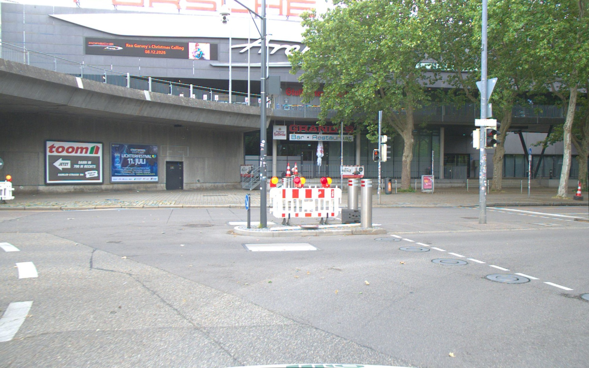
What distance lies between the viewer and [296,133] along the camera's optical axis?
1742 inches

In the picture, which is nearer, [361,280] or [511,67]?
[361,280]

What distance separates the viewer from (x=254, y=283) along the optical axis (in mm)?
7245

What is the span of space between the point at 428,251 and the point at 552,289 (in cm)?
343

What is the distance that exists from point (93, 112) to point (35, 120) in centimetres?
409

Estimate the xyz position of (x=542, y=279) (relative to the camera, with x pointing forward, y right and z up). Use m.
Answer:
(7.95, 3.90, -1.51)

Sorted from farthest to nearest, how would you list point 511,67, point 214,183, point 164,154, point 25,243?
point 214,183, point 164,154, point 511,67, point 25,243

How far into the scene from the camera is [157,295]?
6484 mm

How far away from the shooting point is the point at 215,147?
41.1 m

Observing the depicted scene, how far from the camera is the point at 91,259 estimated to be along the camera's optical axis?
29.6 ft

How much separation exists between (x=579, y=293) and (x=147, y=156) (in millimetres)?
33385

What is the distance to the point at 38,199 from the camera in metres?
27.2

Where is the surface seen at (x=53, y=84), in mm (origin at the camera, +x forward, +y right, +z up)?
(26113, -12964, 4860)

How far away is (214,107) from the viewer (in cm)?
3515

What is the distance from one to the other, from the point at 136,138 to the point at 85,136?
3.68m

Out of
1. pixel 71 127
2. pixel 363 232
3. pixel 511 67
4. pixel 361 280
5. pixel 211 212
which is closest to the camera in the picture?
pixel 361 280

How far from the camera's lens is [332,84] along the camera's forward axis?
36.2 metres

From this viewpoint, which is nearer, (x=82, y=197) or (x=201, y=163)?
(x=82, y=197)

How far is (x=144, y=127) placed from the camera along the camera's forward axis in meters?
36.6

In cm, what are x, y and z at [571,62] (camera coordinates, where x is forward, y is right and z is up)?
(2521, 1383, 575)

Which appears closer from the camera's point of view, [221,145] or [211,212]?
[211,212]

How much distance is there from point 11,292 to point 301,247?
5934 millimetres

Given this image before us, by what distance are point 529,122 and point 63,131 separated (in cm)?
3763
